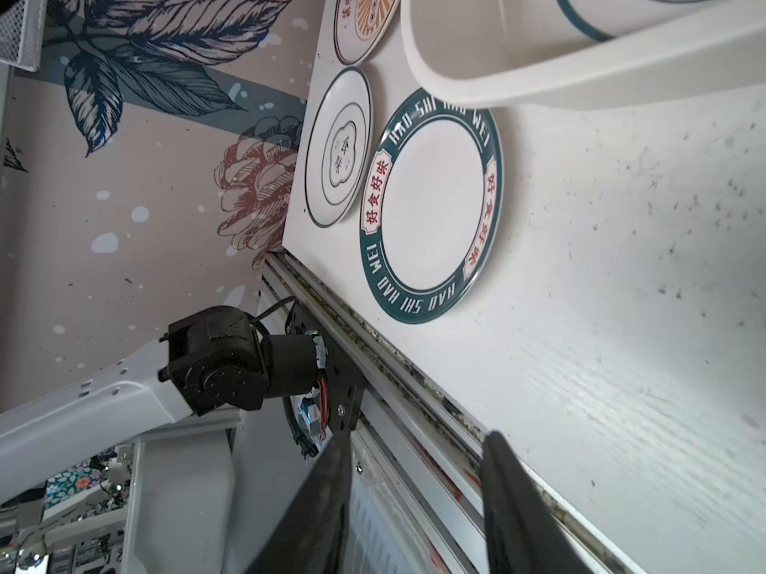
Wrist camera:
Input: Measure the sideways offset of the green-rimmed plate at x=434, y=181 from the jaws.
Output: 0.019 meters right
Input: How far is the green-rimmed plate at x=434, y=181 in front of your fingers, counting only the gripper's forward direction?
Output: 0.237 meters
